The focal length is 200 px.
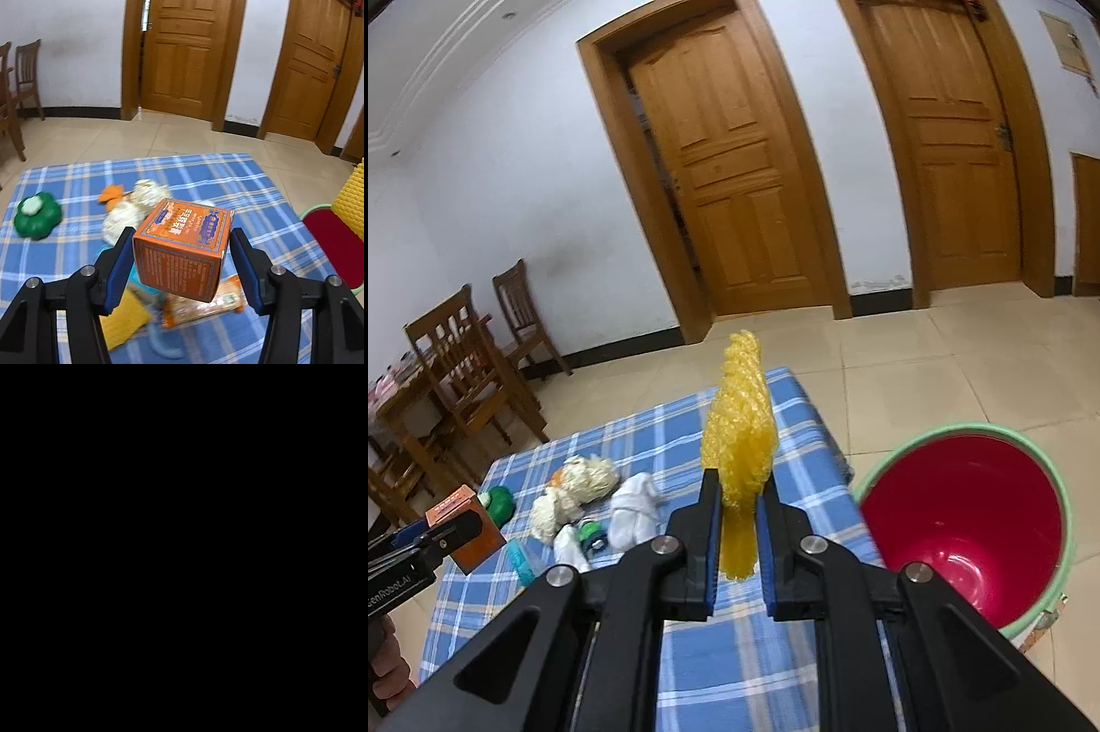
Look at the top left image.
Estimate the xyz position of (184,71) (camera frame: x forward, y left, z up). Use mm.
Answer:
(1769, -18, 1081)

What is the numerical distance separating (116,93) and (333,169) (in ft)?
7.497

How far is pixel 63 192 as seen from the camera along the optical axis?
0.338 m

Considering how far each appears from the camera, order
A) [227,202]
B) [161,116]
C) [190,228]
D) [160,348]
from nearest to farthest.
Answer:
[190,228] < [160,348] < [227,202] < [161,116]

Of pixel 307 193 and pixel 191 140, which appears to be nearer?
pixel 307 193

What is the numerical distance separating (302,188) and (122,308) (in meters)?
1.520

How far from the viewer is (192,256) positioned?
0.299ft

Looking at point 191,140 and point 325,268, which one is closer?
point 325,268

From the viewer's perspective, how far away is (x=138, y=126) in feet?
5.849

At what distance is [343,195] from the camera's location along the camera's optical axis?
177 mm

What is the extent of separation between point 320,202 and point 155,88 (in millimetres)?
1874

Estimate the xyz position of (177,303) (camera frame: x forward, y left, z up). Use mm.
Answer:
(206, 6, -143)

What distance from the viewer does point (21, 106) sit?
5.659 feet

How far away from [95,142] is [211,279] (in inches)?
64.44

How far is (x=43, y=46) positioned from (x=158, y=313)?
2.336 metres

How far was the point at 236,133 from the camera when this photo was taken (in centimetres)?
185.7

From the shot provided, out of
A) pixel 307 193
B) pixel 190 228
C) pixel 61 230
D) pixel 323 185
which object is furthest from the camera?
pixel 323 185

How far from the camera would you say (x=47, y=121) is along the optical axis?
177.9 centimetres

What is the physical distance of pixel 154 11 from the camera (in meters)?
1.416

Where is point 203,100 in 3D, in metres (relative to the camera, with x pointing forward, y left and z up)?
(1.910, -0.212, 0.818)

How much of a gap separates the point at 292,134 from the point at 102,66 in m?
2.121

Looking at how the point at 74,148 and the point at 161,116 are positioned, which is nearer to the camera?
the point at 74,148

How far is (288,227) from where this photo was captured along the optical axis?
32.8 cm
